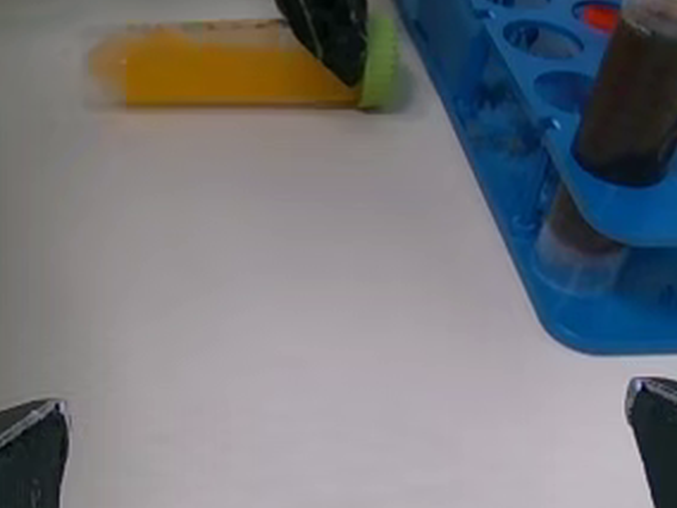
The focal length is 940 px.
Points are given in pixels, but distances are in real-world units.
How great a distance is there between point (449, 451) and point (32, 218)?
5.88 inches

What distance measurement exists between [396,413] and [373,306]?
43 mm

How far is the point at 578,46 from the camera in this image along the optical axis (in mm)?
336

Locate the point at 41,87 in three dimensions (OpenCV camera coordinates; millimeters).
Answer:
(-111, -62, 352)

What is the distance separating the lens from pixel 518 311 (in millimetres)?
294

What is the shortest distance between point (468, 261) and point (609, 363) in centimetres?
5.6

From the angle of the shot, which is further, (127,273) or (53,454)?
(127,273)

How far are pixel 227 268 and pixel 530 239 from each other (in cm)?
9.9

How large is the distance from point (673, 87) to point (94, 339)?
169 millimetres

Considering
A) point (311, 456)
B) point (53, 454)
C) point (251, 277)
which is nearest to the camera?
point (53, 454)

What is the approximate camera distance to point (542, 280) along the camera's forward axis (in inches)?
11.79

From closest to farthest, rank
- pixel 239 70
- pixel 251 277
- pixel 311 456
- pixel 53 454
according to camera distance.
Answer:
1. pixel 53 454
2. pixel 311 456
3. pixel 251 277
4. pixel 239 70

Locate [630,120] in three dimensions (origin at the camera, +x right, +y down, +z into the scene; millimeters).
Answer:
(78, -35, 266)

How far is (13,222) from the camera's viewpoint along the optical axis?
29.2cm

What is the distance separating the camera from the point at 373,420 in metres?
0.250

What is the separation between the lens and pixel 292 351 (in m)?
0.265

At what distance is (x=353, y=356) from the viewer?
0.268m

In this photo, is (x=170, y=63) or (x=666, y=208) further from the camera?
(x=170, y=63)

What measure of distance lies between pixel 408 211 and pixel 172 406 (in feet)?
0.387

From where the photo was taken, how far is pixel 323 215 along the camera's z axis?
31.7 centimetres

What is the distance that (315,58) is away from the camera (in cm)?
35.2

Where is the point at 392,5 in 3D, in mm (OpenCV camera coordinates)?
(23, -111, 441)

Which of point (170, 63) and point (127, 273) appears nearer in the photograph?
point (127, 273)
